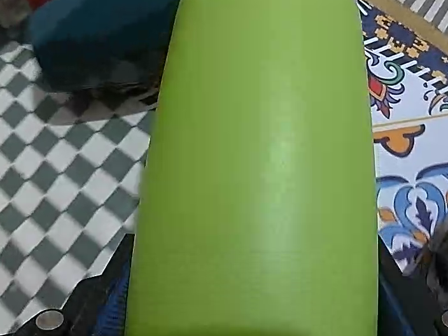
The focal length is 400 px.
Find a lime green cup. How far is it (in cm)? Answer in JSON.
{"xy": [251, 317], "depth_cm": 7.0}
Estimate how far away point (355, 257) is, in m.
0.081
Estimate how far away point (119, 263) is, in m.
0.098
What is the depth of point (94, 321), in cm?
7.6
